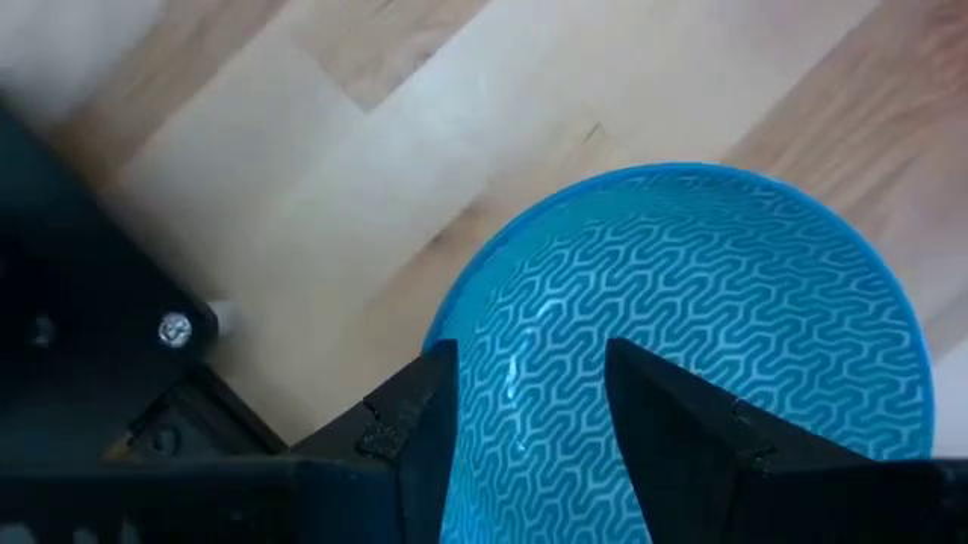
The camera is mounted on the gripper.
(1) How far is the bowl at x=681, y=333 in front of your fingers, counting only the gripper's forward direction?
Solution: roughly 33 mm
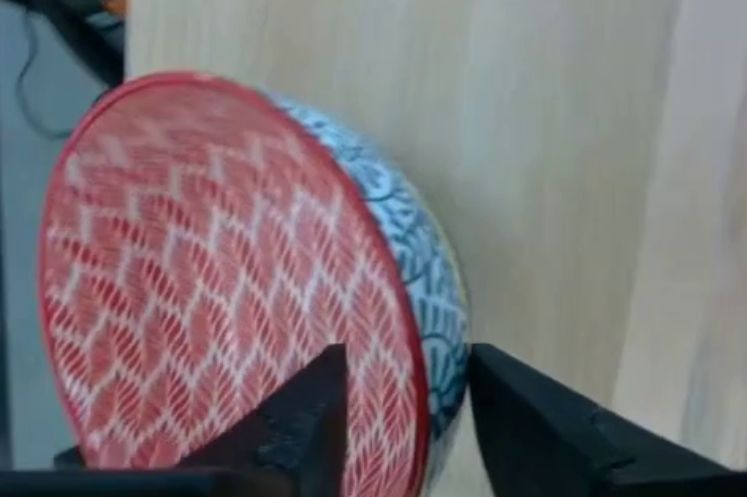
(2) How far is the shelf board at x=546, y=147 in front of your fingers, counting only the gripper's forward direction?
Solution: roughly 95 mm
